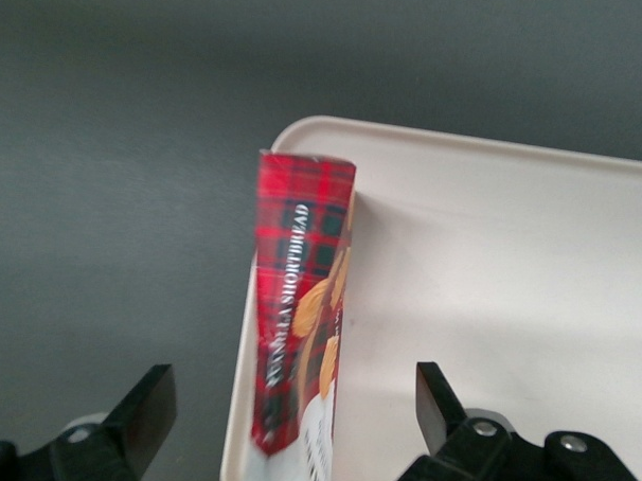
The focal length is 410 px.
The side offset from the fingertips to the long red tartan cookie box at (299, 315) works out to 3mm to the right.
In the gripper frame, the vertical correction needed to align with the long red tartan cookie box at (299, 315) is 21mm up.
